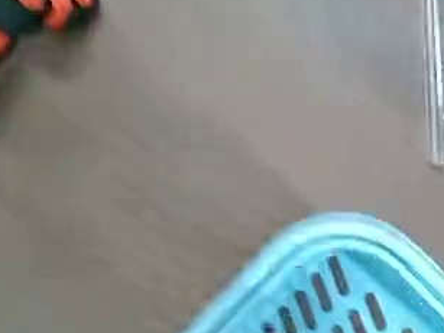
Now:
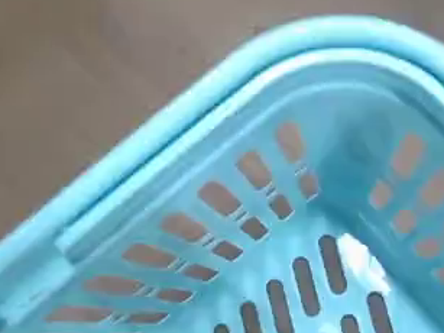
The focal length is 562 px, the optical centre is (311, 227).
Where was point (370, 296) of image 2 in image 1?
[367, 295]
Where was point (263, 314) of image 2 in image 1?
[294, 314]
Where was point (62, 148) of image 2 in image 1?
[131, 211]
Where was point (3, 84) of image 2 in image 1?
[76, 166]
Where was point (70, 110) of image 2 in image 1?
[131, 182]
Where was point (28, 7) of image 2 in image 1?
[81, 103]
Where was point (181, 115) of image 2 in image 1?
[248, 288]
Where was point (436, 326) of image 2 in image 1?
[413, 312]
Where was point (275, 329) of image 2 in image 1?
[303, 323]
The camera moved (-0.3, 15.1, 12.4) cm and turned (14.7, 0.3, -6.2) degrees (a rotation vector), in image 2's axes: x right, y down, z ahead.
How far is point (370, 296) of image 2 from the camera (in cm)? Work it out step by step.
Match in image 1: (367, 295)
Lens distortion: small
Without the rotation = (367, 295) rotated by (-14.7, -0.3, 6.2) degrees = (351, 455)
Parallax in y = 455 - 296 = 159 px
Pixels from centre = 455 - 227 = 228 px
Depth = (focal length * move down - pixels from centre * move ahead) / parallax = (562 * 15.1 - 228 * 12.4) / 159 = (8486.2 - 2827.2) / 159 = 5659 / 159 = 35.6 cm
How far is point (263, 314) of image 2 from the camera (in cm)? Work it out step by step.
Match in image 1: (294, 314)
Lens distortion: small
Without the rotation = (294, 314) rotated by (-14.7, -0.3, 6.2) degrees = (271, 468)
Parallax in y = 468 - 314 = 154 px
Pixels from centre = 468 - 227 = 241 px
Depth = (focal length * move down - pixels from centre * move ahead) / parallax = (562 * 15.1 - 241 * 12.4) / 154 = (8486.2 - 2988.4) / 154 = 5497.8 / 154 = 35.7 cm
